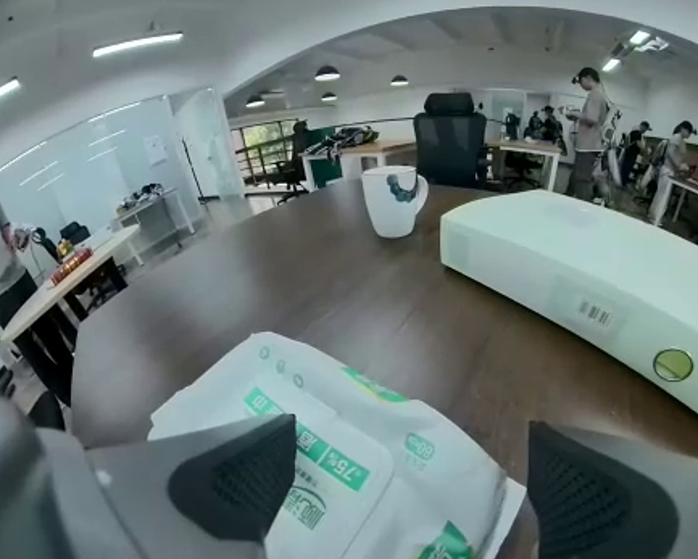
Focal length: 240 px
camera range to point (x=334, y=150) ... 214.8 cm
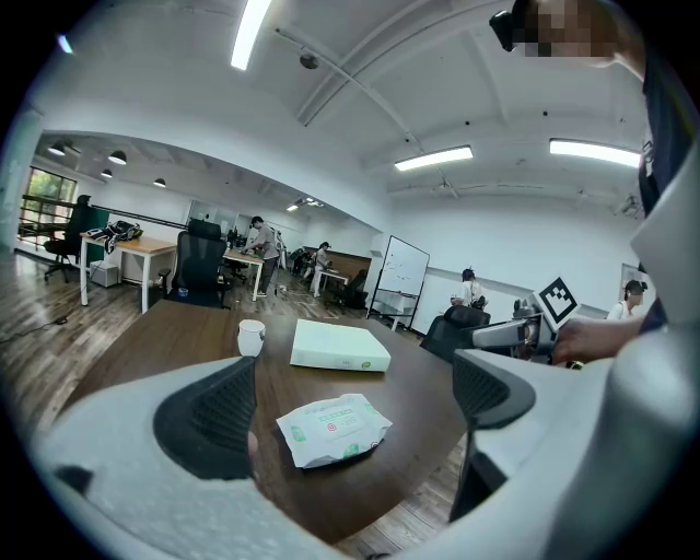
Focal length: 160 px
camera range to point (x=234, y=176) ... 398.6 cm
